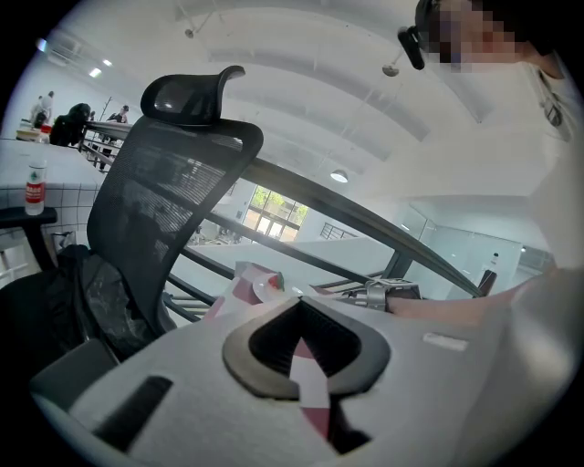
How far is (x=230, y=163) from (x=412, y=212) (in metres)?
4.649

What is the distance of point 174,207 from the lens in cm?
21.8

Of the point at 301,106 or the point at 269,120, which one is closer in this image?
the point at 301,106

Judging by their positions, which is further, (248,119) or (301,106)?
(248,119)

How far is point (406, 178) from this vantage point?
265.5 cm

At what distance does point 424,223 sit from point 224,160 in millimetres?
5106

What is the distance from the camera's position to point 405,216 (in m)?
3.253

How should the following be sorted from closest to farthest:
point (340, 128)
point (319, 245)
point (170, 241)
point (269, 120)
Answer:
point (170, 241) < point (319, 245) < point (340, 128) < point (269, 120)

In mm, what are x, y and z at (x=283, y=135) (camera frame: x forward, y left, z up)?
(4324, 441, 3457)

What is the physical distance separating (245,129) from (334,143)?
469.0 cm

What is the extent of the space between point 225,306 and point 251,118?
18.360ft

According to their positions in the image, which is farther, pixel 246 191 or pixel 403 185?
pixel 246 191

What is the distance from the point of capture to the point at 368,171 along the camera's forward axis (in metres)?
4.456

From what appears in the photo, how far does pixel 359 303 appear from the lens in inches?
8.20

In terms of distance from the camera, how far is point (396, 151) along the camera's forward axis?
307.5 centimetres

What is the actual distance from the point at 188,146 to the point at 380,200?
4.280 m

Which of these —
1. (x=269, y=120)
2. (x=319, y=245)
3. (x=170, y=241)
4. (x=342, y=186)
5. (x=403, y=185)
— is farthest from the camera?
(x=342, y=186)

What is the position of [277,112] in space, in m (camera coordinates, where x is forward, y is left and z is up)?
(3.358, 0.534, 3.590)

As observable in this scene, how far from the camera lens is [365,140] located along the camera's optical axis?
3.262 m

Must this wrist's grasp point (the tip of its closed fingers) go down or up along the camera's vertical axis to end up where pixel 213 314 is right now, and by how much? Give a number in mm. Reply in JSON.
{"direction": "down", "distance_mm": 74}

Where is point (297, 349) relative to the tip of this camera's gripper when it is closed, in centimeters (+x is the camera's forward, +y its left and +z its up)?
(7.2, 0.4, -13.4)

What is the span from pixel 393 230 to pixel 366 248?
1.814m

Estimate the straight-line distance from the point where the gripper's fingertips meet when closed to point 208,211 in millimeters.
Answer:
223

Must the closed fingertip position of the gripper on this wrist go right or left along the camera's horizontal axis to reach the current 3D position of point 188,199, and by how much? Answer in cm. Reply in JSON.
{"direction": "left", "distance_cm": 21.2}

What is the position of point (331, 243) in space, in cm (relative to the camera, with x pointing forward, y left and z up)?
(202.1, -53.6, -16.0)

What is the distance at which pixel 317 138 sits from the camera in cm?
394.4

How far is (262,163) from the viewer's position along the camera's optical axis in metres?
0.403
